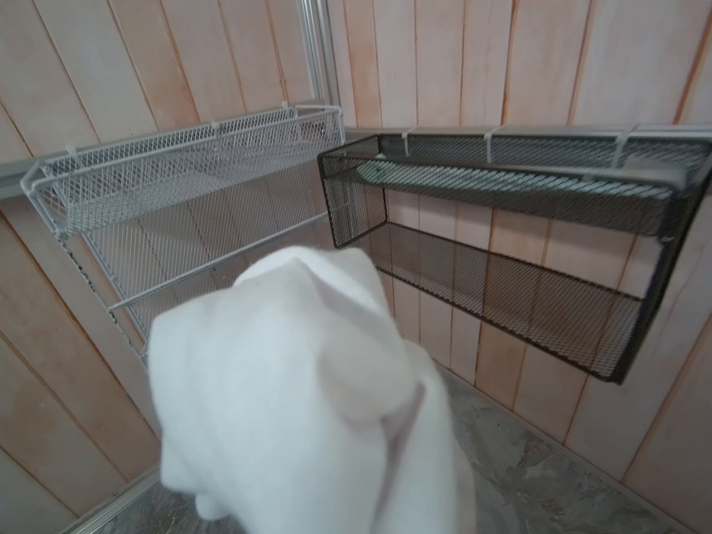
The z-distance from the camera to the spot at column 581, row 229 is 0.323 meters.
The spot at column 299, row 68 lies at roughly 0.489 meters from the camera.
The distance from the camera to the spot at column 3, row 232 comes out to 0.330 meters.
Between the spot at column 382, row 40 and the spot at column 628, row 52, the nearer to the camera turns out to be the spot at column 628, row 52.
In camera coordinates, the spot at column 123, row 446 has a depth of 0.475 meters.
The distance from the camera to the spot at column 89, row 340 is 0.410 meters.
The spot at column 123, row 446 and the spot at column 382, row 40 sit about 0.711 meters from each other.
